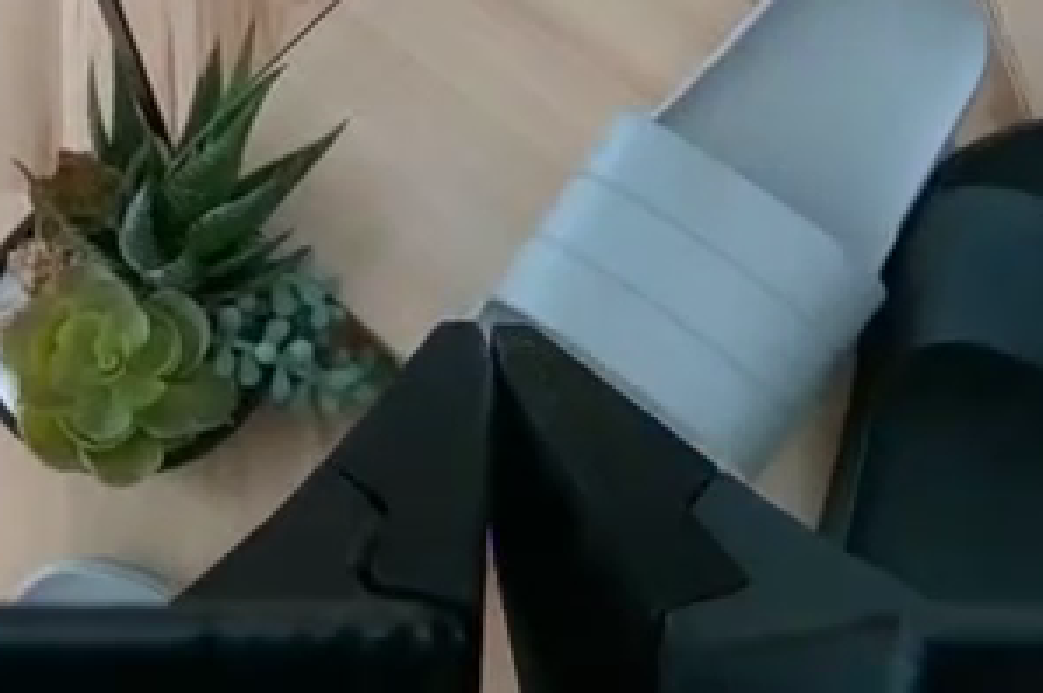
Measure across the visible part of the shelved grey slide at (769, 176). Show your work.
Actual size ~ 8.4 cm
Edges: (661, 106), (887, 253)
Apparent size = sqrt((887 - 661)**2 + (253 - 106)**2) = 270 px
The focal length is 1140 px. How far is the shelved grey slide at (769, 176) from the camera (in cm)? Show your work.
Distance = focal length * actual size / apparent size = 1140 * 8.4 / 270 = 35.5 cm
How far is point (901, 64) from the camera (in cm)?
39.2
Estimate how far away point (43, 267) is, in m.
0.375
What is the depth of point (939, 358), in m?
0.354
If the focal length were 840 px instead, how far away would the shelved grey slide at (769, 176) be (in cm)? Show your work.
Distance = focal length * actual size / apparent size = 840 * 8.4 / 270 = 26.1 cm
